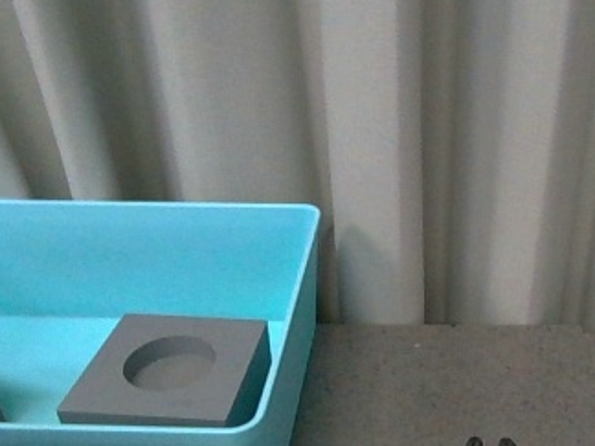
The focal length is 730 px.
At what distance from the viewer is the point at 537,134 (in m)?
0.500

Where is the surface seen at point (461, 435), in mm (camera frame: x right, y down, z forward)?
(106, 138, 456)

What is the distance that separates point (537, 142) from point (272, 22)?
20.0 cm

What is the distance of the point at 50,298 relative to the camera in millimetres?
607

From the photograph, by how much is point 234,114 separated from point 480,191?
189 millimetres

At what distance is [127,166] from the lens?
591 mm

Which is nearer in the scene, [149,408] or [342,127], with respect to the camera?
[149,408]

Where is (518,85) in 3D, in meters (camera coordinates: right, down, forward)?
(0.151, -0.094, 0.493)

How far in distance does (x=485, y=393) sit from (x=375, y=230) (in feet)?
0.477

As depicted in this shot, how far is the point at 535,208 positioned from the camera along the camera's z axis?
0.521m

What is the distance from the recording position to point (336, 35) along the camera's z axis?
0.494 metres

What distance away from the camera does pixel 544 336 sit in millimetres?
548

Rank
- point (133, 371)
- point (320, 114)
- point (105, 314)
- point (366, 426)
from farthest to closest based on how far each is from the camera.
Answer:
point (105, 314) > point (320, 114) > point (366, 426) > point (133, 371)

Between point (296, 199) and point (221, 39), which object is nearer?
point (221, 39)

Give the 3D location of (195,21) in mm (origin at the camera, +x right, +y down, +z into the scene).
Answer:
(-64, -132, 510)

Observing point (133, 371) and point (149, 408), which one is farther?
point (133, 371)

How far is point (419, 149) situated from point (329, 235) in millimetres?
101

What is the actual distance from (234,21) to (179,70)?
50 millimetres

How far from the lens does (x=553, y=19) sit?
1.520ft

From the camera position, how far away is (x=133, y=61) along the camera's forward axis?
568 mm

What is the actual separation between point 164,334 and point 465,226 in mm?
252

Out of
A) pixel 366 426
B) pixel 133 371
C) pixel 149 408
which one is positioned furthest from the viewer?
pixel 366 426

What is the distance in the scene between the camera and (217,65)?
525mm
